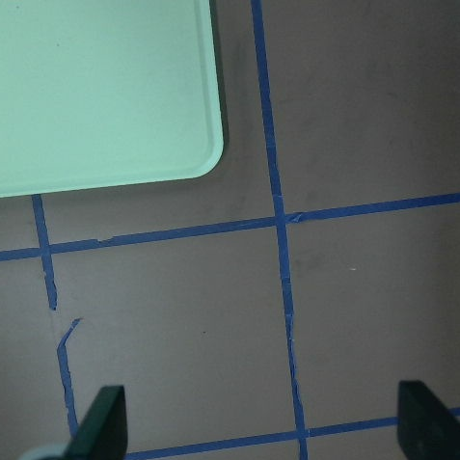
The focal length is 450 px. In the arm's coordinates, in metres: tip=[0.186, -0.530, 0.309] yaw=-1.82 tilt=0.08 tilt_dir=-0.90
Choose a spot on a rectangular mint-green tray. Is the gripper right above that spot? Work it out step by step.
Rectangular mint-green tray: pixel (44, 95)
Spot straight below the gripper: (226, 274)
Gap right in the picture ≈ -0.176 m
Gap up in the picture ≈ 0.183 m
Picture right, in the arm's axes = (cos(yaw), sin(yaw)) = (cos(-1.82), sin(-1.82)) = (-0.247, -0.969)
Picture up, in the arm's axes = (-sin(yaw), cos(yaw)) = (0.969, -0.247)
Move = gap right × picture right + gap up × picture up = -0.176 × (-0.247, -0.969) + 0.183 × (0.969, -0.247) = (0.221, 0.125) m
Goal = tip + move = (0.186, -0.530) + (0.221, 0.125) = (0.407, -0.405) m
Length of the move = √(0.221² + 0.125²) = 0.254 m
Lined up (within 0.02 m)? 0.254 ≥ 0.02, so no
